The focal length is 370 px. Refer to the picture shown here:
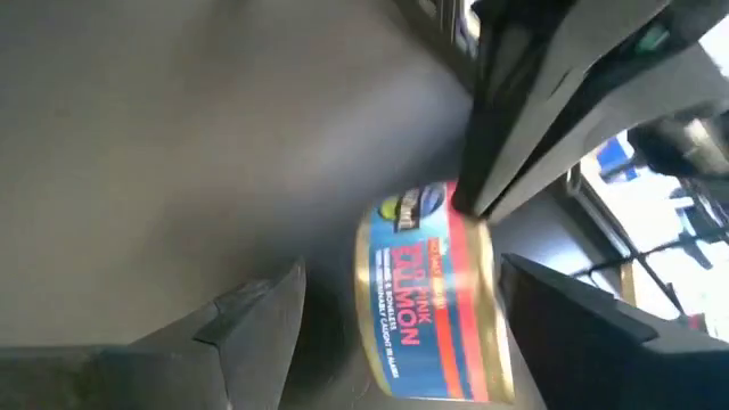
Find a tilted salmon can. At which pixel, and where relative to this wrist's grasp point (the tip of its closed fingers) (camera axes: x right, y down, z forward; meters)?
(439, 298), offset (0.008, 0.007, -0.006)

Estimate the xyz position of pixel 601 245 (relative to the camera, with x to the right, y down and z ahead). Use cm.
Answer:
(28.3, 4.7, 45.2)

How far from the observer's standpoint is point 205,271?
0.16m

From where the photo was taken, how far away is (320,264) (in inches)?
7.56

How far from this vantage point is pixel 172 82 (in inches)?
7.25

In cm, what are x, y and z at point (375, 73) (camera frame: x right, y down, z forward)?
(0.4, -11.0, 30.5)

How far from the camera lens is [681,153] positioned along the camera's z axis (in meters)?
0.16

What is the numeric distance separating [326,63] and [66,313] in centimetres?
21.5

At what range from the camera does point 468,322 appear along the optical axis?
10.0 cm

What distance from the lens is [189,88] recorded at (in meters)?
0.19

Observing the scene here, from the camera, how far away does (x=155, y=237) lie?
14.9 centimetres

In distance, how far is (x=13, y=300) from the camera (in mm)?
116

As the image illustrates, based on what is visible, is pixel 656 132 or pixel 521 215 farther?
pixel 521 215

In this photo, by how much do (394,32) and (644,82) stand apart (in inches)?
11.59

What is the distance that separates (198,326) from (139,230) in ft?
0.34

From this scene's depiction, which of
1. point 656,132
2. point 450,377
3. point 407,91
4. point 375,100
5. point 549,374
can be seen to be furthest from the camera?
point 407,91

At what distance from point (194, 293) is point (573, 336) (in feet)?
0.45

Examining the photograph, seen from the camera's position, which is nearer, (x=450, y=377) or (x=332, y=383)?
(x=450, y=377)
